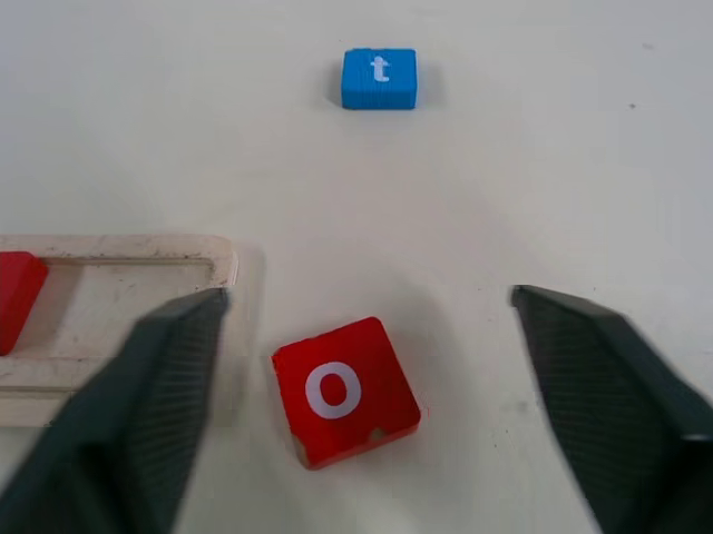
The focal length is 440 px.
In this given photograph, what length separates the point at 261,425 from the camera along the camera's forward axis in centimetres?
12.4

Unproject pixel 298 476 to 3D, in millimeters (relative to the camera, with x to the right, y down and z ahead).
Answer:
(-14, 56, 116)

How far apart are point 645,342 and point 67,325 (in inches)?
5.92

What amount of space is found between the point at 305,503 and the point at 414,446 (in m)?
0.03

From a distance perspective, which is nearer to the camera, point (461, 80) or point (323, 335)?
point (323, 335)

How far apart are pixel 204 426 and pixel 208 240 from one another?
2.91 inches

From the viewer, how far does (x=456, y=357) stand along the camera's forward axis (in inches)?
5.04

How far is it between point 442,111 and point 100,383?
165 millimetres

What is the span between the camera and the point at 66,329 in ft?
0.44

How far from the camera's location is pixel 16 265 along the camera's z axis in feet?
0.45

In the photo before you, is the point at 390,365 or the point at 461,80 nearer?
the point at 390,365

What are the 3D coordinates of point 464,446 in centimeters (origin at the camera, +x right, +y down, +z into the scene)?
(3.0, 4.8, 11.5)

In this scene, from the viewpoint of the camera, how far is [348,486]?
4.50 inches

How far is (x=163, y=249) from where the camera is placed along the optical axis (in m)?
0.14

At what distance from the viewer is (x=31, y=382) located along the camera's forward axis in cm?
12.3

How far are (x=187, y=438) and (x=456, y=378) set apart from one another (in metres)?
0.08

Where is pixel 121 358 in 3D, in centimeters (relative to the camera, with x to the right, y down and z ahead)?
(-3.5, 1.4, 6.6)

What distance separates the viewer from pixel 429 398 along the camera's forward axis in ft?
0.41

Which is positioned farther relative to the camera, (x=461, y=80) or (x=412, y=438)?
(x=461, y=80)

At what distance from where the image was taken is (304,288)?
0.473 feet

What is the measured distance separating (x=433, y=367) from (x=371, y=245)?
0.153 feet
